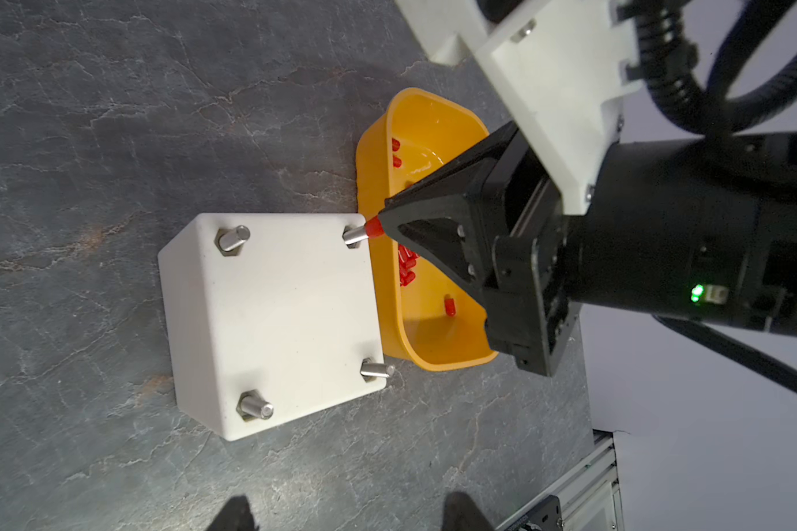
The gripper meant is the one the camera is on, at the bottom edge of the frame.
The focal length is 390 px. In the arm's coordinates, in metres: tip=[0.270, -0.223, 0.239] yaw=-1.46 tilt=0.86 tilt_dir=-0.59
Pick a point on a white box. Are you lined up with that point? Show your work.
White box: at (273, 320)
Spot straight below the gripper: (151, 415)
Offset right in the picture ≈ 0.035 m
Offset up in the picture ≈ 0.054 m
Picture right, in the arm's axes = (cos(yaw), sin(yaw)) = (cos(-1.46), sin(-1.46)) = (0.111, -0.994)
Picture up, in the arm's axes = (-sin(yaw), cos(yaw)) = (0.994, 0.111)
Move = offset right · picture right + offset up · picture up = 0.035 · (0.111, -0.994) + 0.054 · (0.994, 0.111) = (0.058, -0.029) m
Target = tip + move = (0.270, -0.223) + (0.058, -0.029) = (0.328, -0.252) m
Length of the move = √(0.058² + (-0.029)²) = 0.065 m
Lined up (within 0.02 m)? 0.065 ≥ 0.02, so no
